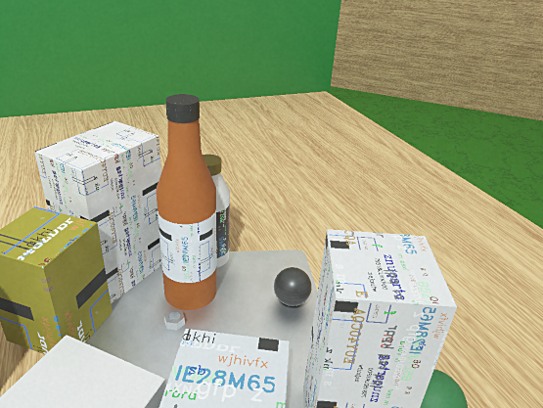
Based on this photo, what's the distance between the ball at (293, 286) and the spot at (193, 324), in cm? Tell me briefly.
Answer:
Around 11.4cm.
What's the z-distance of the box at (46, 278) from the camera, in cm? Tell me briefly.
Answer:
37.0cm, roughly.
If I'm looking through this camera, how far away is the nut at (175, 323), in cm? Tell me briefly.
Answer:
Depth: 46.3cm.
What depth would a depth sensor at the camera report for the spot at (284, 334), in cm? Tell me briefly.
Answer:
47.4cm from the camera.
